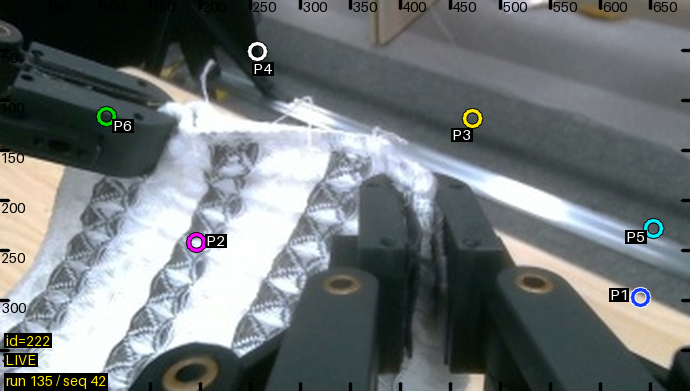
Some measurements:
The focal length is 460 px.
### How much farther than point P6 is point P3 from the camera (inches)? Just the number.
52.4

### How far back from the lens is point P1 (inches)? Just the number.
13.8

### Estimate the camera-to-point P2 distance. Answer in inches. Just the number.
5.4

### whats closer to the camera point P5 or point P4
point P5

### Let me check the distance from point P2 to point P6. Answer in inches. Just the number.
1.7

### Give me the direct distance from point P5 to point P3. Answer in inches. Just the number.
23.6

